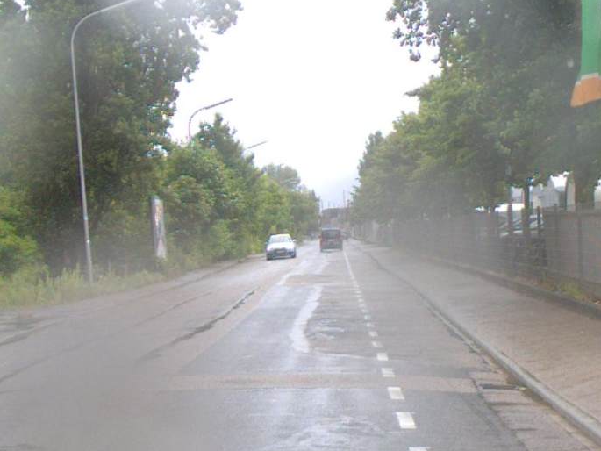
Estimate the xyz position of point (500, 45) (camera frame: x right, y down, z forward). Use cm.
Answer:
(439, -378, 3097)

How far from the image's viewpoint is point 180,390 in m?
14.4

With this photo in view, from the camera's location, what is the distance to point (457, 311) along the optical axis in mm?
27829

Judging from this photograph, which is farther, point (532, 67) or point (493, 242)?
point (493, 242)

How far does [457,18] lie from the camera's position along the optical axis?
27528 millimetres

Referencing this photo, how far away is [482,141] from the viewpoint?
1396 inches

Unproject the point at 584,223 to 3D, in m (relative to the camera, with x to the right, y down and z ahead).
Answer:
(5.11, -0.04, 25.20)

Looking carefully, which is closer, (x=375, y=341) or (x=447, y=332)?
(x=375, y=341)

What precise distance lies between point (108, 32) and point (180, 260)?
13400mm

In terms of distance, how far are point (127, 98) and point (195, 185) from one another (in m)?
16.2

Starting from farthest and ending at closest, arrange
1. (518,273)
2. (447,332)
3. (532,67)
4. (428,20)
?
(518,273), (428,20), (532,67), (447,332)

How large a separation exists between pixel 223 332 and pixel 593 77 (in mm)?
7583

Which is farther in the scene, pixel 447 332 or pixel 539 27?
pixel 539 27

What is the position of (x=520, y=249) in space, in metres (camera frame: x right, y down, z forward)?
(5.19, 0.54, 33.16)

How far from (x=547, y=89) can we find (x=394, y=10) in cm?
345

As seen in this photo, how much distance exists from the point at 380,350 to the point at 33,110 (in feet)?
145

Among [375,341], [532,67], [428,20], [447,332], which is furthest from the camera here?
[428,20]

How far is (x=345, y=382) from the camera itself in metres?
14.7

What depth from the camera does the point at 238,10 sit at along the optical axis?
2600 inches

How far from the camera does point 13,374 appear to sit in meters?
18.4

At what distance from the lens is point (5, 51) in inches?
2417

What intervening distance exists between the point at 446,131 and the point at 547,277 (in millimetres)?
14454

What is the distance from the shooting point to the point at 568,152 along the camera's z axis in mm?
27309
